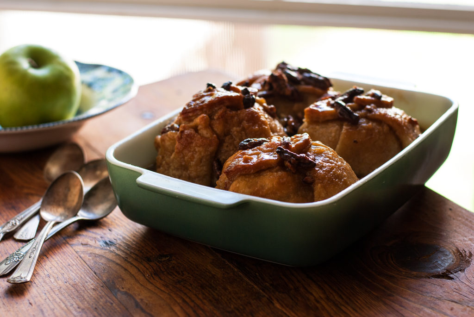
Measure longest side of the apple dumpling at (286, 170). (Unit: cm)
9.2 centimetres
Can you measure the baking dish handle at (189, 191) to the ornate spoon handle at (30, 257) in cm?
13.9 centimetres
